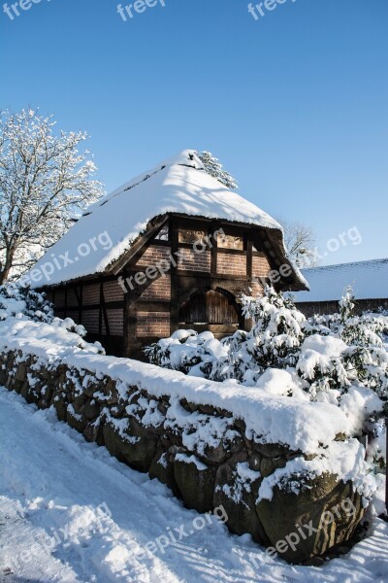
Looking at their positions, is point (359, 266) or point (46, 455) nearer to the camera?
point (46, 455)

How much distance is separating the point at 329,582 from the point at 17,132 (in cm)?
2427

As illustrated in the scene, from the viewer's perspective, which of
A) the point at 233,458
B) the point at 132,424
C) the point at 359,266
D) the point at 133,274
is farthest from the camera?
the point at 359,266

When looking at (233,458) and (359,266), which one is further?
(359,266)

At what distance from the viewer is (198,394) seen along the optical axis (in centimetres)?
328

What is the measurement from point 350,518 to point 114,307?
7669 mm

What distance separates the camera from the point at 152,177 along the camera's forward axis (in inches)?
481

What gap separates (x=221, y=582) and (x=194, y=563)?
23cm

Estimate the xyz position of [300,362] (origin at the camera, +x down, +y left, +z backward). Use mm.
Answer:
(693, -1033, -3904)

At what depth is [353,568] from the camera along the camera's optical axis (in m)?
2.46

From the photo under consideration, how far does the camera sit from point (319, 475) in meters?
2.52

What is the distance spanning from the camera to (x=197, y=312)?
10.8 m

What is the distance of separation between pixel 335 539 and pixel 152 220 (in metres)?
7.27

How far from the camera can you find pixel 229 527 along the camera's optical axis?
2.88 metres

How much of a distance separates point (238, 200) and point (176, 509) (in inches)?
359

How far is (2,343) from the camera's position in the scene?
26.1ft

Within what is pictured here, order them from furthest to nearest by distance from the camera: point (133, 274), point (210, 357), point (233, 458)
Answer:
point (133, 274) → point (210, 357) → point (233, 458)

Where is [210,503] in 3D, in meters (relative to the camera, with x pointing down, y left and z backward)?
(1.61, -0.12, -3.05)

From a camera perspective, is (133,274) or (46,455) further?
(133,274)

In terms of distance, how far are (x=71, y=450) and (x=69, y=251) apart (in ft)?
30.5

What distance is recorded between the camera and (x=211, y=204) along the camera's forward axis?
9938 millimetres

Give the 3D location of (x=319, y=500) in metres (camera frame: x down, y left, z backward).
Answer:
(1.31, -0.79, -2.52)

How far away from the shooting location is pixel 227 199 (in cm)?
1073
